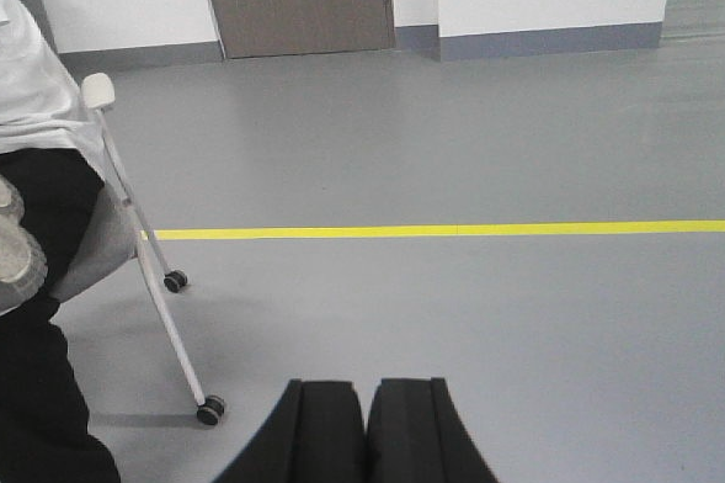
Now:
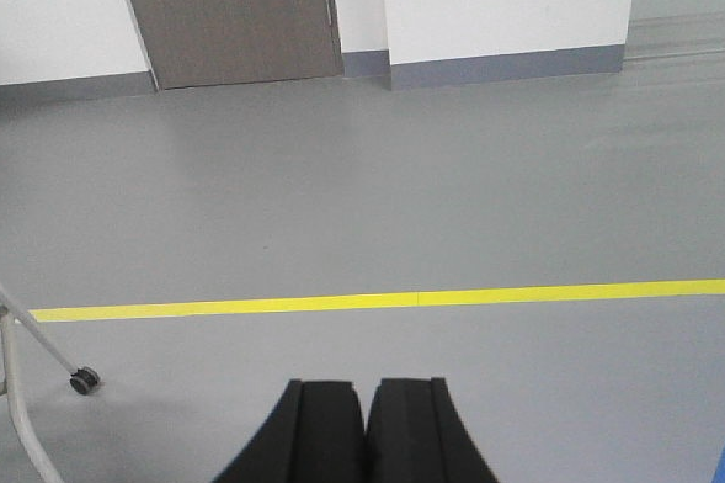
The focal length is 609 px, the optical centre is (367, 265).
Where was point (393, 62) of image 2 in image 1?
[442, 35]
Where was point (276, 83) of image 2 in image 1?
[332, 54]
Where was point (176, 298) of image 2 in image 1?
[247, 226]
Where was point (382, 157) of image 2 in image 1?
[429, 117]
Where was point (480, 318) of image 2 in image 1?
[511, 246]
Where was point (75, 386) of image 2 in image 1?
[168, 285]
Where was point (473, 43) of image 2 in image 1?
[518, 18]
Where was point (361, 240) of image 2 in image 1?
[408, 184]
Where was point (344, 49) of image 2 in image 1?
[396, 24]
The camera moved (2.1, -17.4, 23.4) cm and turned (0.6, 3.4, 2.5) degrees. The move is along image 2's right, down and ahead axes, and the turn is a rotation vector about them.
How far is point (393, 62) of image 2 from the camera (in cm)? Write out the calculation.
Same point in image 1: (442, 35)
Lens distortion: small
Corrected for the turn = (442, 35) rotated by (-0.6, -3.4, -2.5) degrees = (395, 41)
Disparity in y = 41 - 62 = -21 px
Pixels from centre = 41 - 265 = -224 px
Depth = (focal length · move down - pixels from centre · move ahead) / disparity = (609 · (-17.4) - (-224) · 23.4) / (-21) = (-10596.6 - (-5241.6)) / (-21) = -5355 / (-21) = 255.0 cm
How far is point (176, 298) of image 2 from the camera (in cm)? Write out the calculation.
Same point in image 1: (247, 226)
Lens distortion: small
Corrected for the turn = (247, 226) rotated by (-0.6, -3.4, -2.5) degrees = (208, 238)
Disparity in y = 238 - 298 = -60 px
Pixels from centre = 238 - 265 = -27 px
Depth = (focal length · move down - pixels from centre · move ahead) / disparity = (609 · (-17.4) - (-27) · 23.4) / (-60) = (-10596.6 - (-631.8)) / (-60) = -9964.8 / (-60) = 166.1 cm
